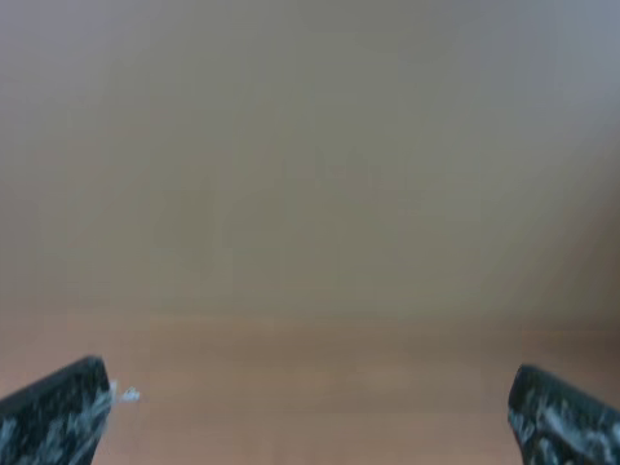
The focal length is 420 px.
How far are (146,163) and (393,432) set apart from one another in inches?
15.61

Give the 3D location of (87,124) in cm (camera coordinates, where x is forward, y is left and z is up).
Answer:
(47.1, 25.0, 12.1)

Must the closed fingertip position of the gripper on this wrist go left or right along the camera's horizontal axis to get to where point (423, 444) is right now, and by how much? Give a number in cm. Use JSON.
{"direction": "right", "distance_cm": 10.8}

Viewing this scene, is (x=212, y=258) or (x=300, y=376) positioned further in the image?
(x=212, y=258)

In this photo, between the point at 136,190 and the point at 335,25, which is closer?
the point at 335,25

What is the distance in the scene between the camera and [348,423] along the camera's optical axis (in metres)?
0.42

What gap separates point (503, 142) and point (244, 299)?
0.38 metres

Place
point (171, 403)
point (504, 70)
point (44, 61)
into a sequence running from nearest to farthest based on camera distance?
point (171, 403), point (44, 61), point (504, 70)

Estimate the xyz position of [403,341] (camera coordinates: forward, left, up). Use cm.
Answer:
(56.0, -12.6, -14.7)

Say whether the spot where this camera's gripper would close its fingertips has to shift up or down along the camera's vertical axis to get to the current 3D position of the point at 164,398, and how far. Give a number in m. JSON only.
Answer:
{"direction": "down", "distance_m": 0.132}

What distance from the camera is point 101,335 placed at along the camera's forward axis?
0.51 meters

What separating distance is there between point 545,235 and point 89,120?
58.6 cm

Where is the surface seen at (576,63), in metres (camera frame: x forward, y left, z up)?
(0.488, -0.316, 0.200)

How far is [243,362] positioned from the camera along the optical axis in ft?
1.61

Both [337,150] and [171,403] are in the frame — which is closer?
[171,403]

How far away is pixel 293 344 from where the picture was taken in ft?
1.76

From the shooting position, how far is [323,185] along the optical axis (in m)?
0.51

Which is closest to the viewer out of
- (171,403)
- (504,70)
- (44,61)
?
(171,403)

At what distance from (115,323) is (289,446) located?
0.945 ft

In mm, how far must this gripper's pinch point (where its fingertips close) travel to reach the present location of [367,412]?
377

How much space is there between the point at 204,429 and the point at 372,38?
0.44 meters

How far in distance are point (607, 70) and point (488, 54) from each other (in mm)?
152

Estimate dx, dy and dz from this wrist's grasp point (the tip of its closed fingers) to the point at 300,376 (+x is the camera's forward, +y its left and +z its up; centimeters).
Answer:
(38.2, 1.1, -13.0)

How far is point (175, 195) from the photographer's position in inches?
19.85

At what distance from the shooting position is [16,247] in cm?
51.3

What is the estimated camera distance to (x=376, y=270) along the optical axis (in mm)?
555

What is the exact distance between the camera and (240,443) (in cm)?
37.4
